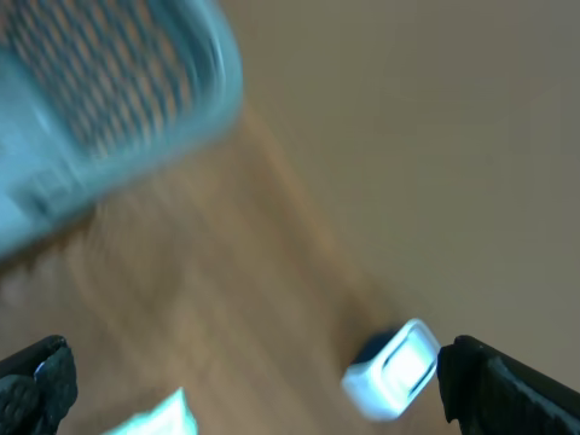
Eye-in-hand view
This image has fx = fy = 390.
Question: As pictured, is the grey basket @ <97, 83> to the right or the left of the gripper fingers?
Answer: left

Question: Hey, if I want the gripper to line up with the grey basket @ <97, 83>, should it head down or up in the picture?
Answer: up

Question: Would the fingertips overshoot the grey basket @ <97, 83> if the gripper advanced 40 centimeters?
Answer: Yes.

